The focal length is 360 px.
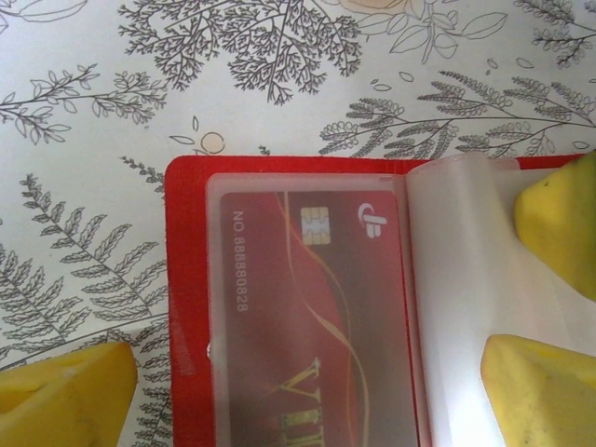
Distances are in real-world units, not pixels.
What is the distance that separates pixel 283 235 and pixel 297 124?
4.1 centimetres

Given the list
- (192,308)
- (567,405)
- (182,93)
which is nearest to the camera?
(567,405)

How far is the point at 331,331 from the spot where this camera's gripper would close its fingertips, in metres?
0.012

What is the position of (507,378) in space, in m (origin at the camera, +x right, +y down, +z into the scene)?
(0.048, 0.036, 0.083)

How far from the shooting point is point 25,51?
0.114m

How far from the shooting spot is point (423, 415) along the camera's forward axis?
108 mm

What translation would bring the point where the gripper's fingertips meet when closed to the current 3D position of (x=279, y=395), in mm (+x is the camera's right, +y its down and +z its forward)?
(-8, 12, 4)

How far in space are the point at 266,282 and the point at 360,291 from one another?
1.09 inches

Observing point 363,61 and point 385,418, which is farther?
point 363,61

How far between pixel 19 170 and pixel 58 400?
0.251 feet

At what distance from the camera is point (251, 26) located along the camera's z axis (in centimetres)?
12.5

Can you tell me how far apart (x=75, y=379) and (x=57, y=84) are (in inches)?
3.63

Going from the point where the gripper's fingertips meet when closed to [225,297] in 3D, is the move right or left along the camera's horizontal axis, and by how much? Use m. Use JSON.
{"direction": "left", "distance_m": 0.022}

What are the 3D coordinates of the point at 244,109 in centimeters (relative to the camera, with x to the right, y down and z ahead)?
(-1.9, -3.8, 12.0)

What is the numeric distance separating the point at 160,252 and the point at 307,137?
60 millimetres

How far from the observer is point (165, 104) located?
4.62 inches

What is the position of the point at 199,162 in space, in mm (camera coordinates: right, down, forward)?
(-29, -18, 103)

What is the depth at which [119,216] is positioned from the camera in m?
0.111

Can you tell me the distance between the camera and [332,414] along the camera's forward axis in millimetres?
100

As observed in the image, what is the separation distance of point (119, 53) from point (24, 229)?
0.063 meters

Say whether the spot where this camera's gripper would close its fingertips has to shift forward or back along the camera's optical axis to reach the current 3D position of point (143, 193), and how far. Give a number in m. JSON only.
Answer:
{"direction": "forward", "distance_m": 0.019}

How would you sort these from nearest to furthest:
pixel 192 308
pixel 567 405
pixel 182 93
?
pixel 567 405
pixel 192 308
pixel 182 93

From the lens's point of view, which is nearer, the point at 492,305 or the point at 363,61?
the point at 492,305

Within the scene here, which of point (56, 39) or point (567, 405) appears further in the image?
point (56, 39)

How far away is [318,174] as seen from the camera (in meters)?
0.109

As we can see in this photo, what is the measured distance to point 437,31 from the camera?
0.133 m

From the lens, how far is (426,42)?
0.433 ft
